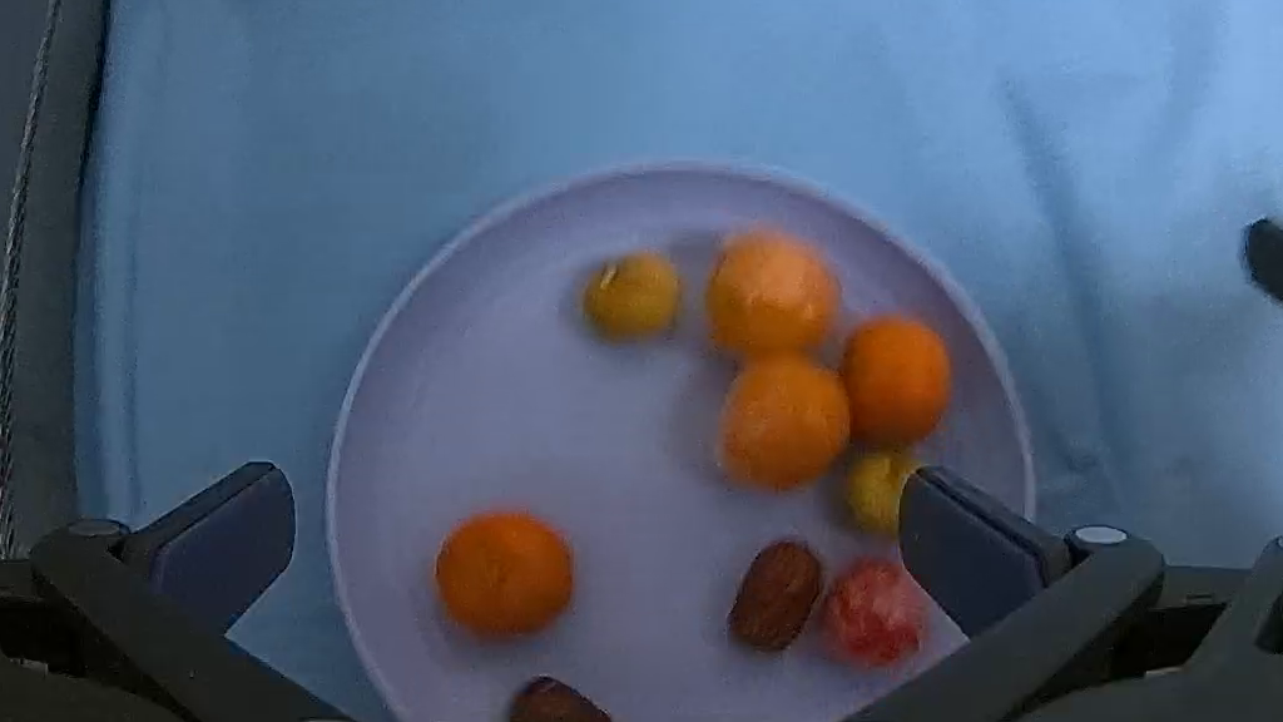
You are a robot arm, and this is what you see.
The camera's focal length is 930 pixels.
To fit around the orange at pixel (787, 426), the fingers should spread 3.5 centimeters.
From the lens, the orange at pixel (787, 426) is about 24.2 centimeters away.
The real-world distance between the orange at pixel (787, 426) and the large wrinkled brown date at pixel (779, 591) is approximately 4.6 centimeters.
